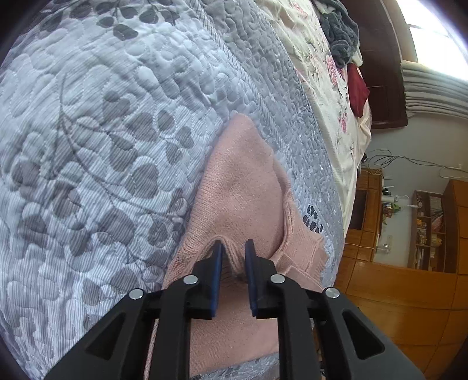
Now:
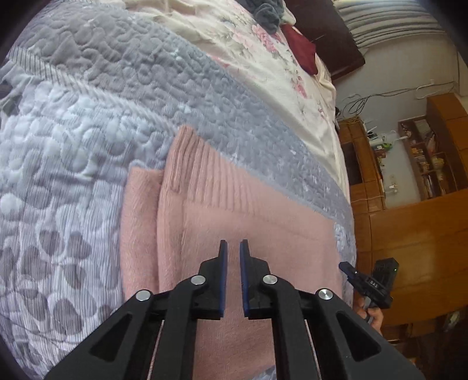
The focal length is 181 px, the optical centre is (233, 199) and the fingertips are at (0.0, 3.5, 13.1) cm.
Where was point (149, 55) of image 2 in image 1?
[263, 48]
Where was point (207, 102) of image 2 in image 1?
[283, 101]
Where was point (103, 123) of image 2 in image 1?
[231, 75]
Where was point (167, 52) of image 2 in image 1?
[273, 52]
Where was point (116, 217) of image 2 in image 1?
[213, 137]
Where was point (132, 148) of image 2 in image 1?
[238, 102]
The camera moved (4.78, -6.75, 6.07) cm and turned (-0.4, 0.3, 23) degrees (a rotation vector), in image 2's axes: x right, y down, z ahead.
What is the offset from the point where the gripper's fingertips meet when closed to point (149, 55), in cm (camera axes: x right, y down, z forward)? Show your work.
In image 1: (263, 48)
Lens distortion: too large to triangulate
Depth: about 14.4 cm
Right of the camera: about -10.0 cm
Down from the camera: about -17.1 cm
Offset = (right, down, depth) - fingertips = (-10.0, -17.1, 14.4) - (0.0, 3.5, 13.1) = (-10.0, -20.6, 1.3) cm
Between the fingers? no
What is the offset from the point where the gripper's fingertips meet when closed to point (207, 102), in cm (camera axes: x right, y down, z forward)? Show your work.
In image 1: (283, 101)
Lens distortion: too large to triangulate
Depth: about 22.3 cm
Right of the camera: about -3.6 cm
Down from the camera: about -13.4 cm
Offset = (right, down, depth) - fingertips = (-3.6, -13.4, 22.3) - (0.0, 3.5, 13.1) = (-3.6, -16.9, 9.2) cm
Between the fingers? no
